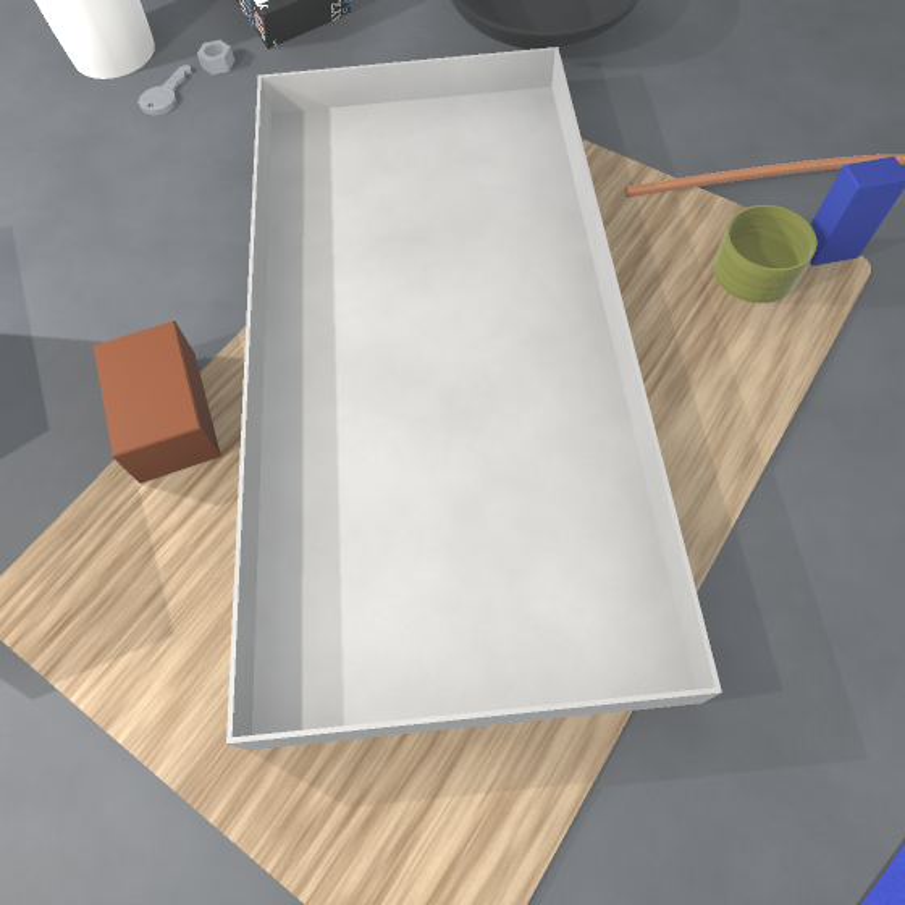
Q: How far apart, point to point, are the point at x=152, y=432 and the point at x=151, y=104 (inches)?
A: 10.5 in
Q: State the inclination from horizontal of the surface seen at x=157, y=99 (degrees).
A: 1°
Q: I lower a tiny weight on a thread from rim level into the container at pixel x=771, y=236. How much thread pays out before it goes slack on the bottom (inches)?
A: 0.8 in
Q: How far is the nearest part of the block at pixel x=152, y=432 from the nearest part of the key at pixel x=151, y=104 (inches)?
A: 7.7 in
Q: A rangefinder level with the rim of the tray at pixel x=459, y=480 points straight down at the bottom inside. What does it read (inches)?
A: 1.0 in
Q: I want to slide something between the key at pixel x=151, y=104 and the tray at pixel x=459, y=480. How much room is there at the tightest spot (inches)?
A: 2.6 in
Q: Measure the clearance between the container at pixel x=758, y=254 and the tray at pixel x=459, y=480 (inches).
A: 2.3 in
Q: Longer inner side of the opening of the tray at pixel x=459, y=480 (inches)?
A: 14.5 in
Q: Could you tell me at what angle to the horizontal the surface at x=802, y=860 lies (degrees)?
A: 0°
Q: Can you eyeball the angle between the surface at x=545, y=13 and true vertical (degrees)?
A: 90°
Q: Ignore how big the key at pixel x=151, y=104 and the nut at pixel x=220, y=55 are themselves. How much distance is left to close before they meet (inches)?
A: 0.3 in
